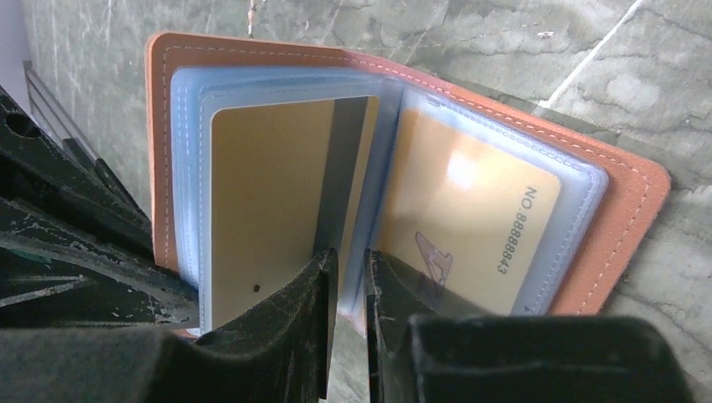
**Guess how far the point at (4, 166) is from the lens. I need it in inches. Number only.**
5.1

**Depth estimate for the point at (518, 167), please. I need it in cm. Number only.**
10.4

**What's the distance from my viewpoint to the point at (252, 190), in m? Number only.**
0.114

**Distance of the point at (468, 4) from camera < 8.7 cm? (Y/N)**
N

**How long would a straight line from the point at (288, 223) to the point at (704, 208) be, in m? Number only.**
0.101

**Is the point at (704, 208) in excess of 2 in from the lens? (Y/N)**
Y

